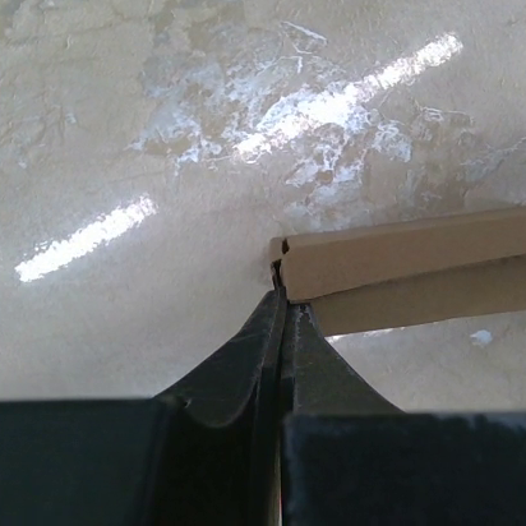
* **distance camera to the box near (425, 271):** 141mm
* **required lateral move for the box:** right
